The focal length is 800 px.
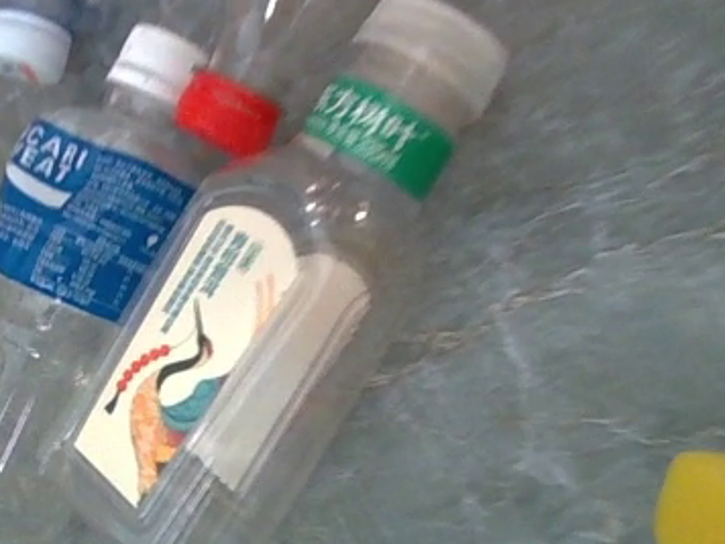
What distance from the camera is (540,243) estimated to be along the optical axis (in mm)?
233

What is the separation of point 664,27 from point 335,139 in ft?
0.338

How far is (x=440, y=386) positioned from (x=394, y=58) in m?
0.093

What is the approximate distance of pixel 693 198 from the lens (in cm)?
22.1

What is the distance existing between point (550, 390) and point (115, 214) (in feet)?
0.423

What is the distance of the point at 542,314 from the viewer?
0.229m

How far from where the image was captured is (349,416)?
242 millimetres

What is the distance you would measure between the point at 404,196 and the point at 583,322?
0.198 ft

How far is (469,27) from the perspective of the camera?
20.4 cm

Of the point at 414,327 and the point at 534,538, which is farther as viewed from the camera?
the point at 414,327

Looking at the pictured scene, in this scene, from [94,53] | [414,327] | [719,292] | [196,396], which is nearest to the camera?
[196,396]

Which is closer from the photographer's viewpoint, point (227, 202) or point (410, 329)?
point (227, 202)

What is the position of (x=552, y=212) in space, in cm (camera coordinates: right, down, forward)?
(5.3, -1.7, 23.3)

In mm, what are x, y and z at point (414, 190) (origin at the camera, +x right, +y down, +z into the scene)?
(13, -21, 210)

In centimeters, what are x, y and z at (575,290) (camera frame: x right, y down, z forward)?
(5.7, 0.4, 22.7)

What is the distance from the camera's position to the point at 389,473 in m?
0.235

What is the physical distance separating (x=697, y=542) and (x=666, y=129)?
0.155 meters

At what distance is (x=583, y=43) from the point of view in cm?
23.9

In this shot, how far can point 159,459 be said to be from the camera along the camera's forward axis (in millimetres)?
195

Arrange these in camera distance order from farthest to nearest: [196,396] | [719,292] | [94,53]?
[94,53] > [719,292] > [196,396]

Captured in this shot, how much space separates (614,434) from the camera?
0.217m

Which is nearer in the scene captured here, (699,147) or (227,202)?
(227,202)
